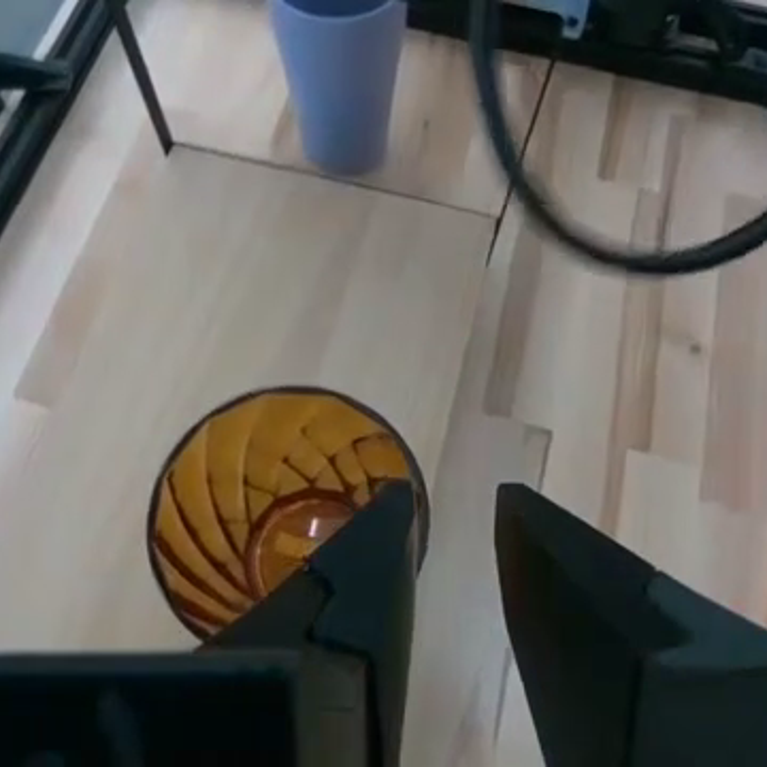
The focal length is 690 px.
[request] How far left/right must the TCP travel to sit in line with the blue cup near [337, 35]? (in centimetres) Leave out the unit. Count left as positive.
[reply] 4.0
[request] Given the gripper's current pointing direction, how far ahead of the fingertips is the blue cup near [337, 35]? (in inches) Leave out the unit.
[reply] 11.6
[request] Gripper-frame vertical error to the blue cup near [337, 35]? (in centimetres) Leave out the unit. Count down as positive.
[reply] -10.6
